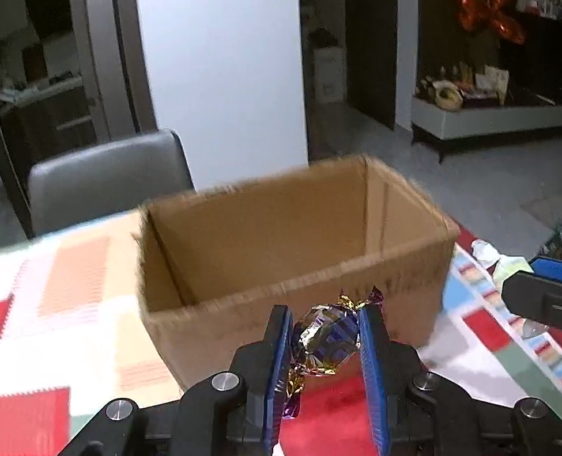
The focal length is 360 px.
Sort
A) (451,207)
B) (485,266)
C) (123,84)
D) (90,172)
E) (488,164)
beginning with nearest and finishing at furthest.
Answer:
(485,266)
(90,172)
(123,84)
(451,207)
(488,164)

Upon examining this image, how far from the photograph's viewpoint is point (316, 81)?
131.46 inches

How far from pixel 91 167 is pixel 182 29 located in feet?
2.458

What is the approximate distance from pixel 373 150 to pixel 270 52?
142.9 cm

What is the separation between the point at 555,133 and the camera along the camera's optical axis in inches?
98.95

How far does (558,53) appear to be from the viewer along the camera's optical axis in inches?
85.68

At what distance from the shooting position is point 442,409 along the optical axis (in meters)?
0.065

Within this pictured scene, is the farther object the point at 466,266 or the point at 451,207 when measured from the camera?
the point at 451,207

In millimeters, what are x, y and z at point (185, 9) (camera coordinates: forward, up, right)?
(1068, 777, -365)

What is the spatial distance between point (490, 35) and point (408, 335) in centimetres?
278.9

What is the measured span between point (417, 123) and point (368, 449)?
2.475 meters

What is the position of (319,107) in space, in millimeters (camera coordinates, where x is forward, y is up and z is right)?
(3451, 1232, 375)

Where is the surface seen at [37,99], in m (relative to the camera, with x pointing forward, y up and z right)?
(2.576, 1.162, -2.312)

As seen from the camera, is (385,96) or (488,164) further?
(385,96)

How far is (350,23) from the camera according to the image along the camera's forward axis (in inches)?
116.54

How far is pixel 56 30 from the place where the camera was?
2.629 metres

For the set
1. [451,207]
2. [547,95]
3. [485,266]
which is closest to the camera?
[485,266]

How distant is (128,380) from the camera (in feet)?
1.093

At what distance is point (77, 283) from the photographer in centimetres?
47.1

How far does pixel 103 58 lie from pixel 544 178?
8.924 ft

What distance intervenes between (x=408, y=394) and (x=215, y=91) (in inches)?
53.43

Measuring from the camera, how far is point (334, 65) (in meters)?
3.269

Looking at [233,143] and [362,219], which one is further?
[233,143]
